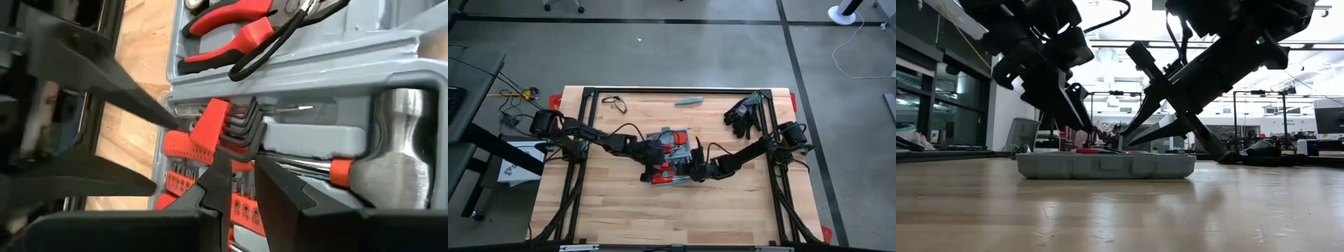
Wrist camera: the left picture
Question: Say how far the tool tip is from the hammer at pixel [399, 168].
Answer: Roughly 2.4 in.

